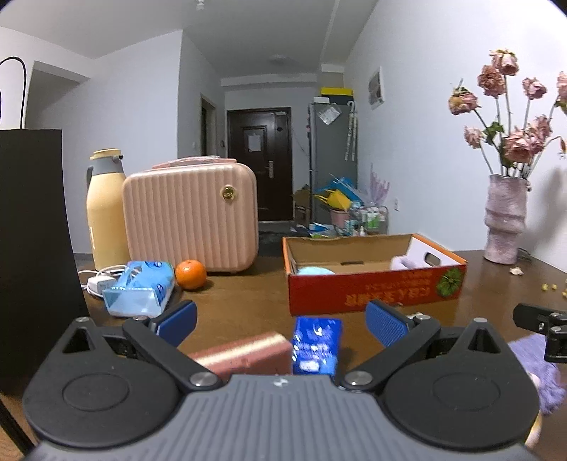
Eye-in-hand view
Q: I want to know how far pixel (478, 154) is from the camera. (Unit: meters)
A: 0.89 metres
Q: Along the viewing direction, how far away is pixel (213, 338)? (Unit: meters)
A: 0.35 metres
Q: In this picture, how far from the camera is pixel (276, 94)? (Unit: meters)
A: 4.38 metres
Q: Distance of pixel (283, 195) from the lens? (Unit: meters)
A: 4.89 metres
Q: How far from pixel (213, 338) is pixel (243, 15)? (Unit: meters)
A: 3.07 metres
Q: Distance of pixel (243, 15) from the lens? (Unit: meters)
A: 2.08 metres
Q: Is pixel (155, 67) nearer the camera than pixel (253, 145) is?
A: yes
